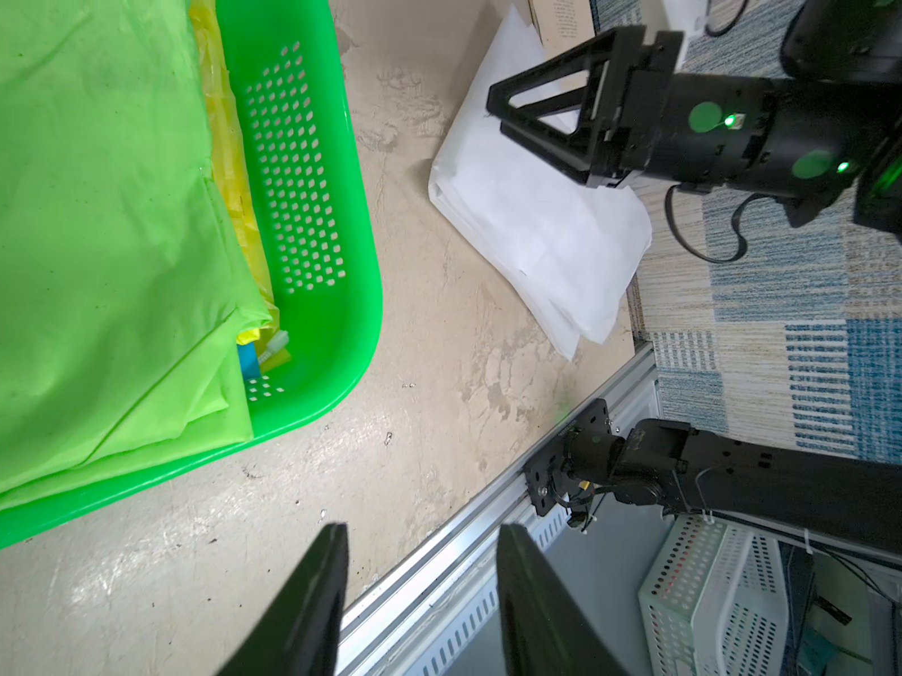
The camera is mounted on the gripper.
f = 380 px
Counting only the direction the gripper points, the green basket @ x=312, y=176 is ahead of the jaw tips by 19 cm.
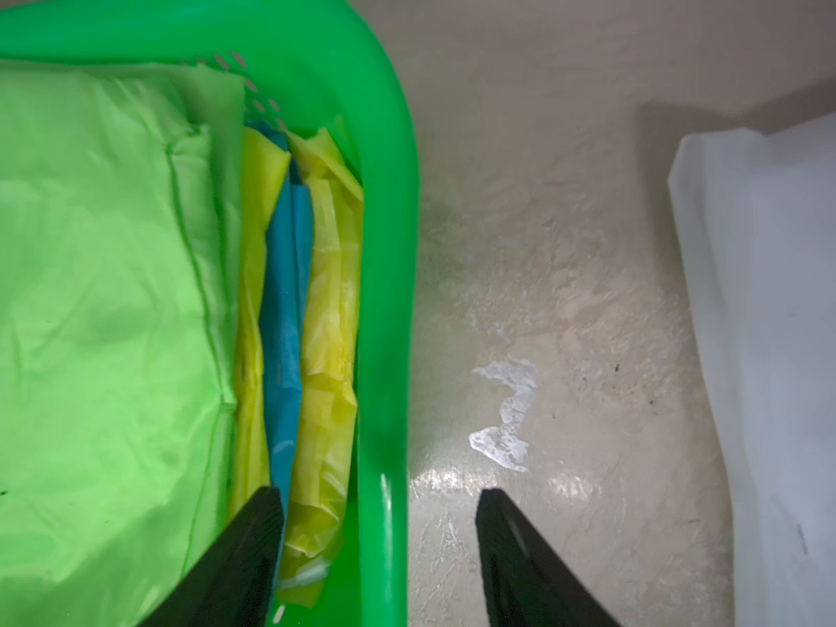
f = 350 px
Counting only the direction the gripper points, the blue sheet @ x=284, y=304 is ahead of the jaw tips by 9 cm.
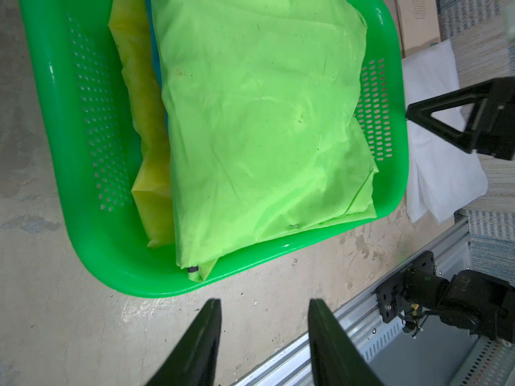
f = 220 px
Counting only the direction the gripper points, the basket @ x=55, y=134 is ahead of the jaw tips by 6 cm.
